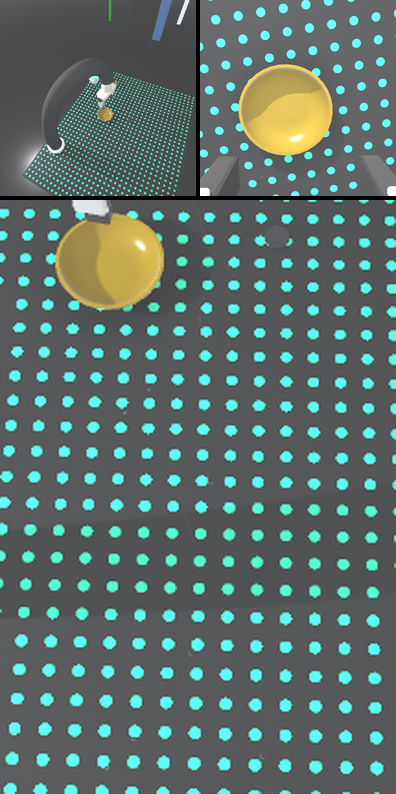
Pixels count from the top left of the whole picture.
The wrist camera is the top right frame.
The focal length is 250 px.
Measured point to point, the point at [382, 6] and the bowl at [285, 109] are 147 millimeters apart.
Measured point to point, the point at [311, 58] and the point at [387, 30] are 84 millimeters apart.
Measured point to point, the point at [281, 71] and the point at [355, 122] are 101 millimeters apart.
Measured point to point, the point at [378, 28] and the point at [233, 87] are 166 millimeters apart.
